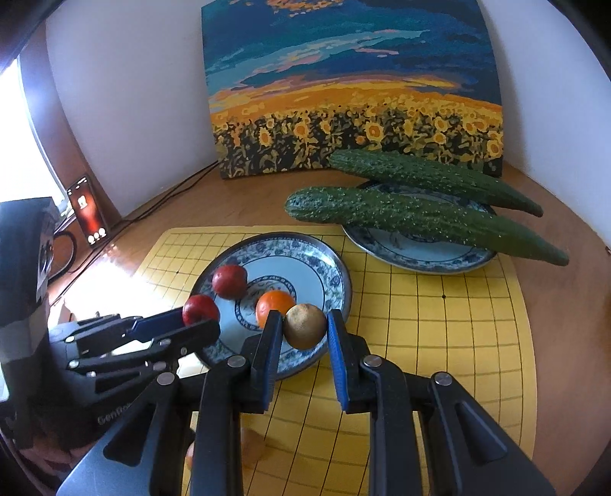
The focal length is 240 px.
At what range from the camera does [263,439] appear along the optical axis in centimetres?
11.7

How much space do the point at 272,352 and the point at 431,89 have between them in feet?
1.22

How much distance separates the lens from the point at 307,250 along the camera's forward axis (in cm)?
22.3

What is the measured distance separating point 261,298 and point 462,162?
0.34m

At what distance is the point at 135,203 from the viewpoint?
44.1 centimetres

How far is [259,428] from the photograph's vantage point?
0.426ft

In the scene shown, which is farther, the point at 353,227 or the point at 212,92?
the point at 212,92

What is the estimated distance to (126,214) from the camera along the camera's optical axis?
442 millimetres

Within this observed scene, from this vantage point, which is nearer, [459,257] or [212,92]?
[459,257]

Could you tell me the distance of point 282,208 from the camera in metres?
0.30

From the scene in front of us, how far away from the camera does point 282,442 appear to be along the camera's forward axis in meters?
0.12

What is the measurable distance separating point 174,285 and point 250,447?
0.649 feet

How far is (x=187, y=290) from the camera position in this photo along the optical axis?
232 mm

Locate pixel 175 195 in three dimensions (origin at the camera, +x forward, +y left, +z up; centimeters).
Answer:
(42.7, 27.5, 12.8)

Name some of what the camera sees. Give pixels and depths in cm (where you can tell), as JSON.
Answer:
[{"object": "brownish kiwi-like fruit", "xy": [306, 325], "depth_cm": 11.2}, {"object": "phone", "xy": [87, 210]}]

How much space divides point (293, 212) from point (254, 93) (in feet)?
0.82

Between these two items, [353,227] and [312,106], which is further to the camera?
[312,106]

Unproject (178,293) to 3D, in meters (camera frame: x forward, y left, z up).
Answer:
(0.231, 0.141, -0.042)
